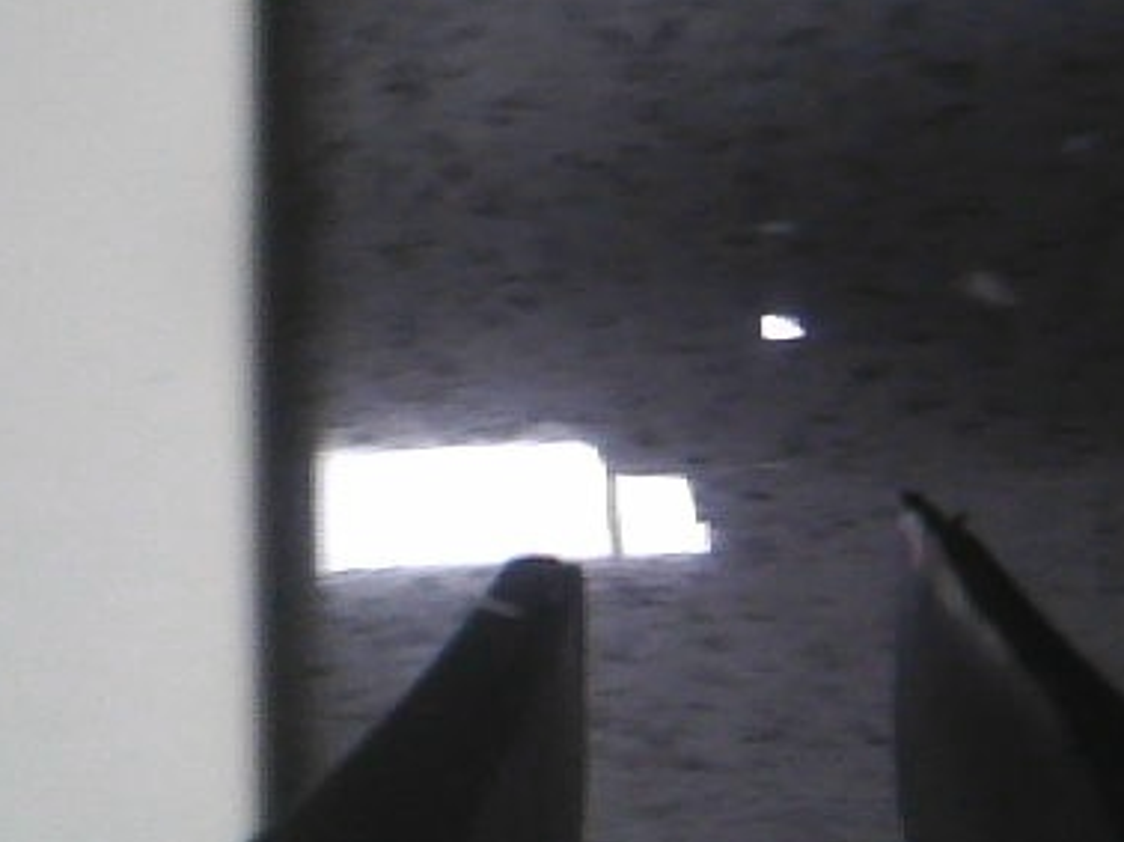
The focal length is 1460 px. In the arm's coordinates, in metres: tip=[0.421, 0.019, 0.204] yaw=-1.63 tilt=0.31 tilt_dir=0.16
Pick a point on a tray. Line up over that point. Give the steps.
Tray: at (13, 230)
Where the gripper would land: (793, 449)
Offset right in the picture ≈ -0.105 m
Offset up in the picture ≈ 0.033 m
Picture right, in the arm's axes = (cos(yaw), sin(yaw)) = (cos(-1.63), sin(-1.63)) = (-0.059, -0.998)
Picture up, in the arm's axes = (-sin(yaw), cos(yaw)) = (0.998, -0.059)
Move = offset right × picture right + offset up × picture up = -0.105 × (-0.059, -0.998) + 0.033 × (0.998, -0.059) = (0.039, 0.103) m
New position = tip + move = (0.421, 0.019) + (0.039, 0.103) = (0.460, 0.122) m
Length of the move = √(0.039² + 0.103²) = 0.110 m
Lined up before the move (within 0.02 m)? 0.110 ≥ 0.02, so no
